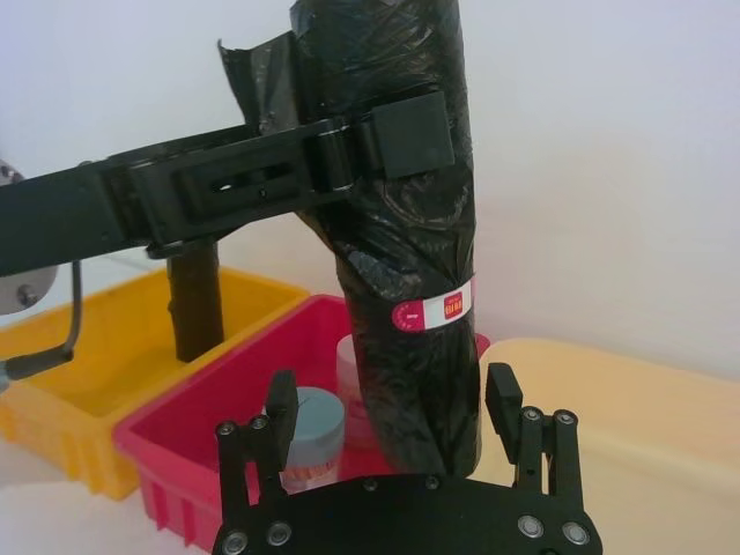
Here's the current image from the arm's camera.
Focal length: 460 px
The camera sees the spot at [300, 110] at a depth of 118 millimetres.
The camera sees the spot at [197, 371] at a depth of 333 millimetres.
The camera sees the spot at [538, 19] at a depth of 375 millimetres.
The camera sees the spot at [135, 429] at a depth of 279 millimetres.
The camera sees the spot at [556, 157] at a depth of 401 millimetres.
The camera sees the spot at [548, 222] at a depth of 421 millimetres.
